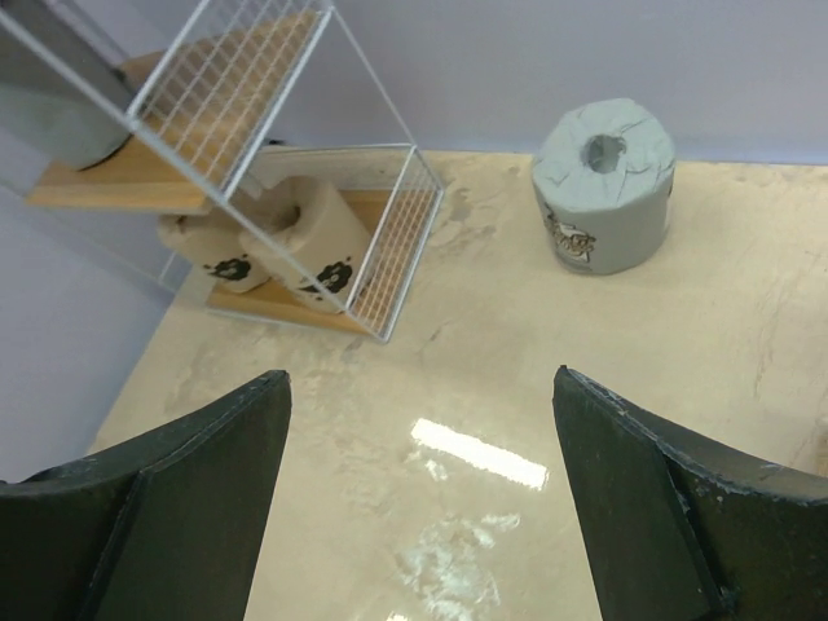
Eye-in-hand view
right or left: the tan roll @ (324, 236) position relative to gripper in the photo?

left

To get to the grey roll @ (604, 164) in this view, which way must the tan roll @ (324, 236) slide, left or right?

right

